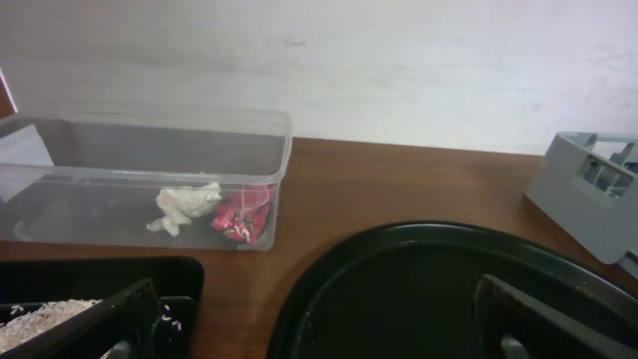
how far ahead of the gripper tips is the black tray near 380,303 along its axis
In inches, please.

approximately 5.8 in

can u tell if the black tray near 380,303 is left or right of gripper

right

